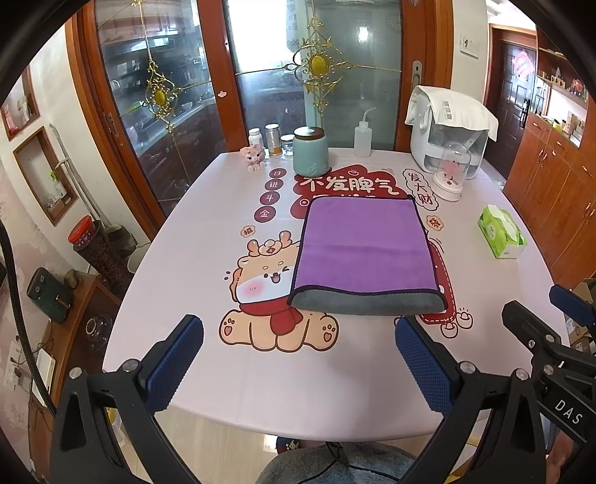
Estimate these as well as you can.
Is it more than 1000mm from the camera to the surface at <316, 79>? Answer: No
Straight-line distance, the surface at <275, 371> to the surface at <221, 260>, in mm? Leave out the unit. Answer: 270
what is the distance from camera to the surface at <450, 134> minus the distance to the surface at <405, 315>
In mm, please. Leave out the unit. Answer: 179
